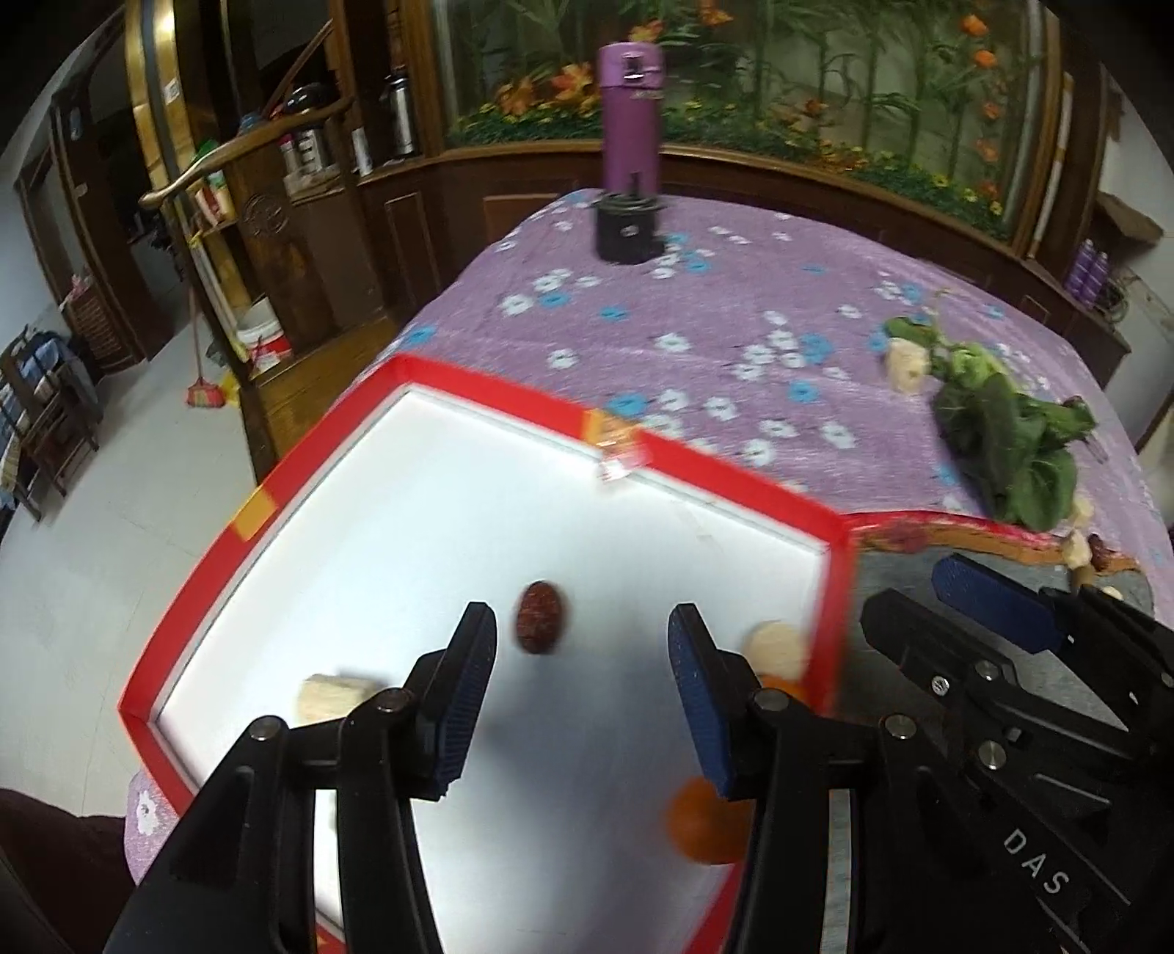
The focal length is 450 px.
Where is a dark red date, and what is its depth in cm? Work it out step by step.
Location: (541, 617)
Edge pixels: (531, 654), (549, 583)
Size in pixels = sqrt((549 - 531)^2 + (654 - 583)^2) = 73 px
Physical size: about 2.8 cm
Distance from the camera = focal length * physical size / size in pixels = 450 * 2.8 / 73 = 17.3 cm
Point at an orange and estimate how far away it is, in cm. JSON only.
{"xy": [701, 822], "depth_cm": 10.9}
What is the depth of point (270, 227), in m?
0.599
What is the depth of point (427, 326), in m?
0.313
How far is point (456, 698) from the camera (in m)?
0.080
